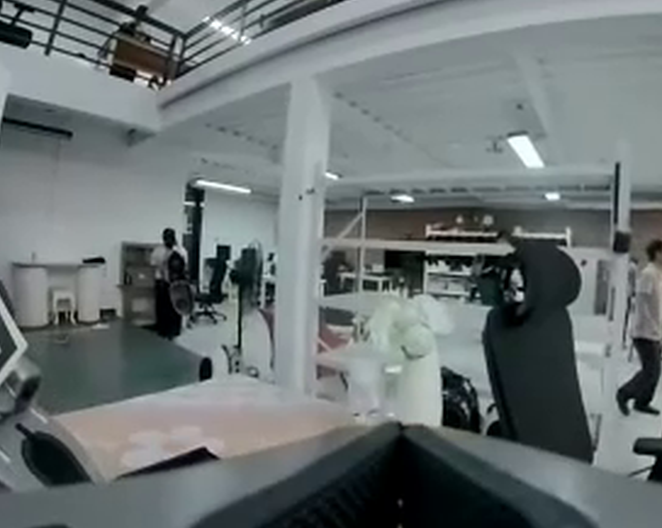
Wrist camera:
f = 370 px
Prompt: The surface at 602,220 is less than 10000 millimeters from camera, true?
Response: yes

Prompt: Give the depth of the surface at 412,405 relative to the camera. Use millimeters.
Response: approximately 544 millimeters

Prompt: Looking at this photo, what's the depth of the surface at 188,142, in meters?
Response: approximately 5.316 meters

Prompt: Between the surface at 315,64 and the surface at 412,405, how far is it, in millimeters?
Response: approximately 2587 millimeters

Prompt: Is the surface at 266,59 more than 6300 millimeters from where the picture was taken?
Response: no

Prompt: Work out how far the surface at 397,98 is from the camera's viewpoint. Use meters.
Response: approximately 3.356 meters

